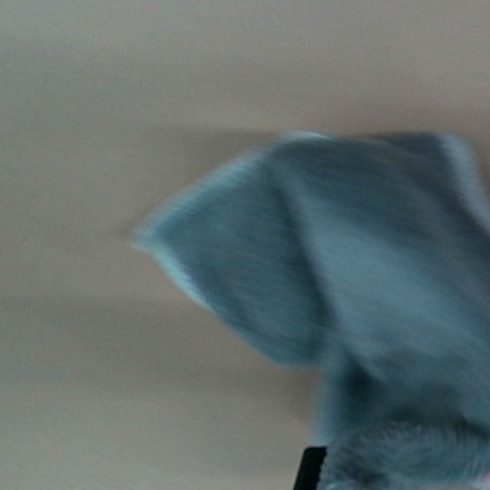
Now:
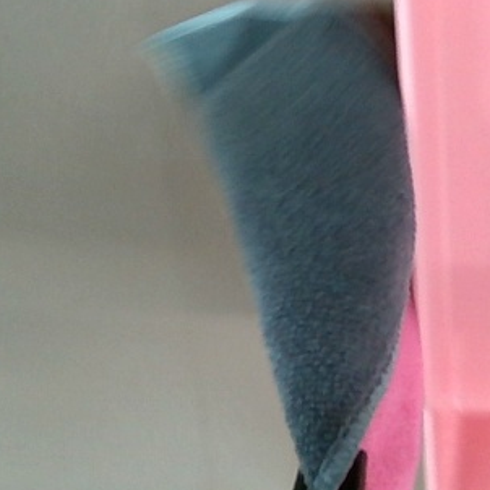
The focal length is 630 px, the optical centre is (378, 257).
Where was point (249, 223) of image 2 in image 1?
moved
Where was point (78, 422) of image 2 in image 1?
out of view
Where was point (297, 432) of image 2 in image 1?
moved
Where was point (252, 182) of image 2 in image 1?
moved
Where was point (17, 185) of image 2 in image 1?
[82, 230]
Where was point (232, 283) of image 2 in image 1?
hidden
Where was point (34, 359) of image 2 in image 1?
out of view
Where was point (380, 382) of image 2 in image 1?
moved
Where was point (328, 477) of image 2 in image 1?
on the gripper
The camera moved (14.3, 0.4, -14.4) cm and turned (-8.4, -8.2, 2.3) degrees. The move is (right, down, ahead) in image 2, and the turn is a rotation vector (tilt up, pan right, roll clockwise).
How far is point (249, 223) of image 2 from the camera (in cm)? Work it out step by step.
Match in image 1: it moved, so can't triangulate
Depth ≈ 19.5 cm
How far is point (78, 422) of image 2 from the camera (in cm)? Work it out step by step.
Match in image 1: out of view, so can't triangulate
Depth ≈ 47.0 cm
